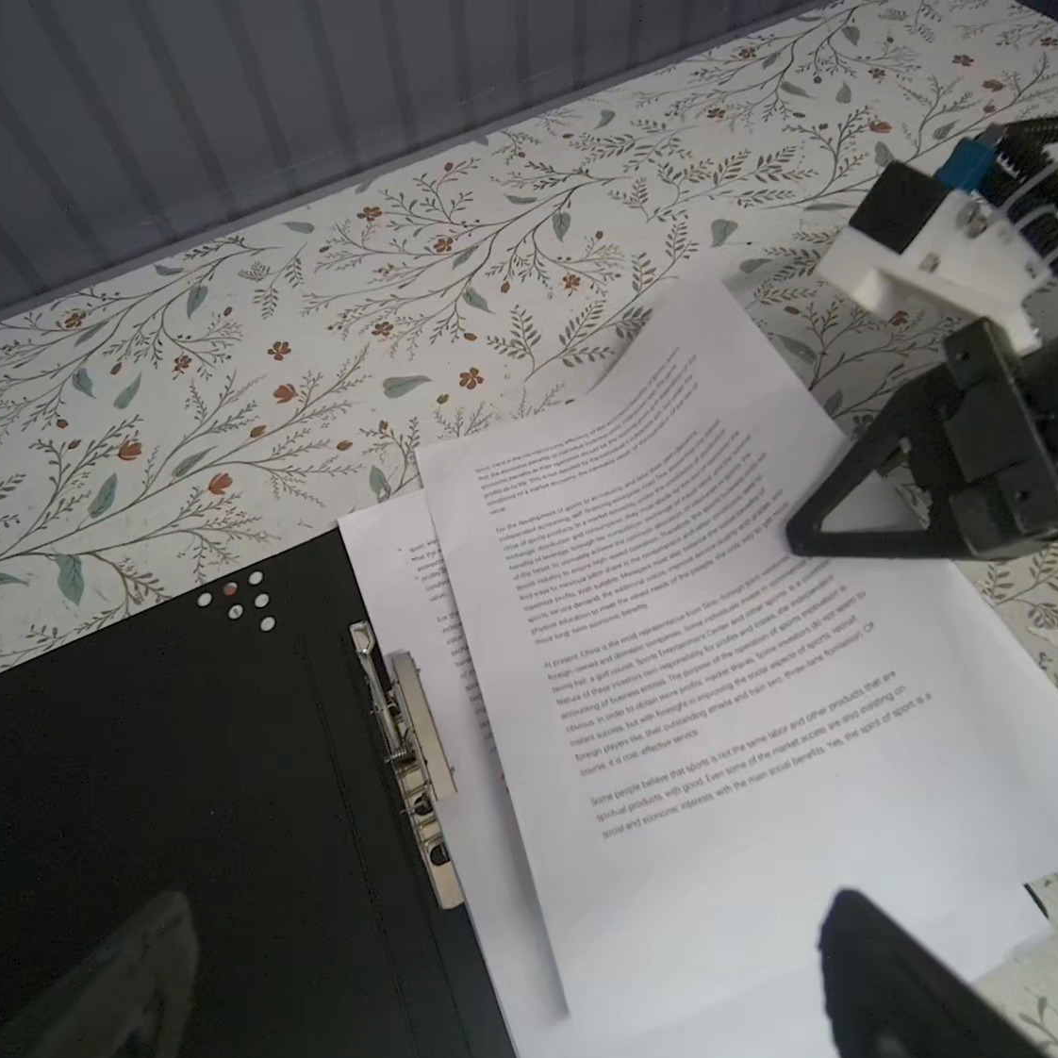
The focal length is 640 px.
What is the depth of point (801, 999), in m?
0.251
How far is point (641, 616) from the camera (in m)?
0.328
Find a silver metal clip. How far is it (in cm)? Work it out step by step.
Location: (400, 701)
Endpoints: (382, 654), (463, 901)
Size in the image = sqrt((463 - 382)^2 + (901 - 654)^2) = 260 px
Actual size: about 11.6 cm
Distance from the camera = focal length * actual size / size in the image = 640 * 11.6 / 260 = 28.6 cm
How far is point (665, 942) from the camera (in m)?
0.261
